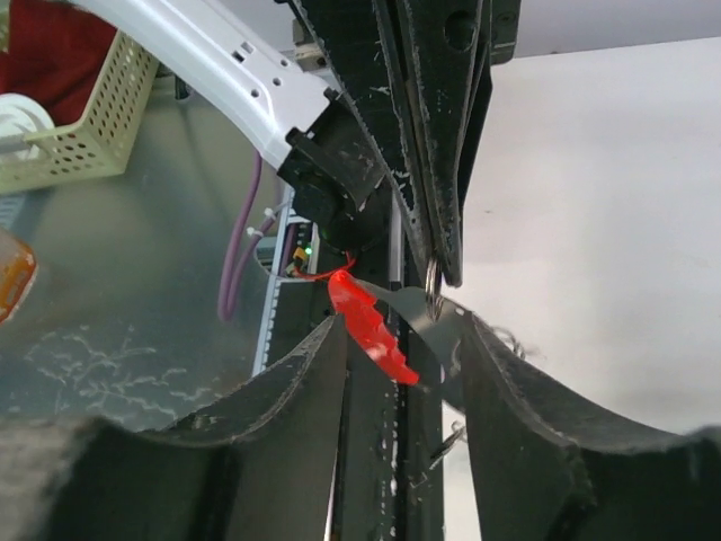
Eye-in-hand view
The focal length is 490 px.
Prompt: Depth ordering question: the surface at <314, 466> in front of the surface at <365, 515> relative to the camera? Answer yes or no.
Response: Yes.

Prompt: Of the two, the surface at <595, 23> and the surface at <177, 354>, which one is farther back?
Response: The surface at <595, 23>.

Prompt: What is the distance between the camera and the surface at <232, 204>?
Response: 54.6 cm.

